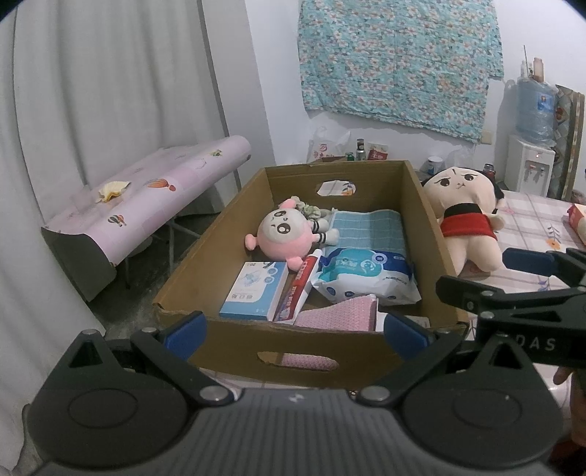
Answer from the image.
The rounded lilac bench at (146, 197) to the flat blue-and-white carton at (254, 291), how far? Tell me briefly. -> Straight line: 503 mm.
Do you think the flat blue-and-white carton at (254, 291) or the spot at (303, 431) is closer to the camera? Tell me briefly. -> the spot at (303, 431)
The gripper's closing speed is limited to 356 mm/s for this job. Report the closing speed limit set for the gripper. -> The gripper's closing speed limit is 356 mm/s.
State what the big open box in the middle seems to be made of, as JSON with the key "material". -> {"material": "cardboard"}
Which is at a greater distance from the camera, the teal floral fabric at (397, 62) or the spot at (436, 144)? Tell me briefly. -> The spot at (436, 144) is farther.
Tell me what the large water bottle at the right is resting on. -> The large water bottle is on top of a white stand.
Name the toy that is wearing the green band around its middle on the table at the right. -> The band is red, not green, and it is worn by the cream-coloured plush toy with dark ears.
